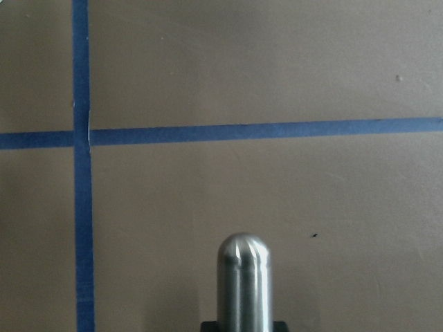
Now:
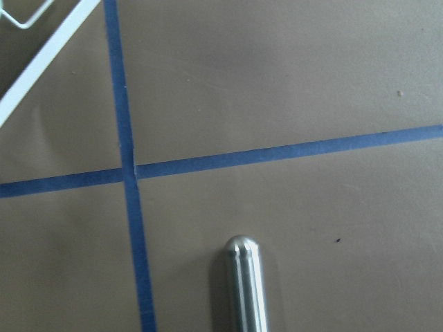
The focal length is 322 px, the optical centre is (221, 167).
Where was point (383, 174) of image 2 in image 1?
[372, 166]
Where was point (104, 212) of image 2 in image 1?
[47, 180]
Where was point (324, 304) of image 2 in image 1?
[292, 306]
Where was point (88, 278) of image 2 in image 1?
[20, 255]
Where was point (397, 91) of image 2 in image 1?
[396, 75]
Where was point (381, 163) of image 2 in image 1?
[370, 153]
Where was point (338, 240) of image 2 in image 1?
[315, 235]
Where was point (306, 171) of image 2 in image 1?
[287, 154]
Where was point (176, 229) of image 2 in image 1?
[130, 207]
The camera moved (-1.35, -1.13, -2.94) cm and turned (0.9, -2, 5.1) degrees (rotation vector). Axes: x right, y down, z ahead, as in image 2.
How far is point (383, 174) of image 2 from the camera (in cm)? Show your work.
In image 1: (372, 166)
Lens distortion: small
With the camera's turn undone = (372, 166) rotated by (-0.9, 2, -5.1) degrees = (385, 157)
Disparity in y = 157 - 174 = -17 px
Pixels from centre = 157 - 167 = -10 px
Depth = (focal length × move down - pixels from centre × move ahead) / disparity = (322 × (-1.13) - (-10) × (-2.94)) / (-17) = (-363.86 - 29.4) / (-17) = -393.26 / (-17) = 23.1 cm
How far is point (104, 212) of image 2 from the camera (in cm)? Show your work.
In image 1: (47, 180)
Lens distortion: small
With the camera's turn undone = (47, 180) rotated by (-0.9, 2, -5.1) degrees = (63, 199)
Disparity in x = 63 - 104 = -41 px
Pixels from centre = 63 - 221 = -158 px
Depth = (focal length × move right - pixels from centre × move ahead) / disparity = (322 × (-1.35) - (-158) × (-2.94)) / (-41) = (-434.7 - 464.52) / (-41) = -899.22 / (-41) = 21.9 cm
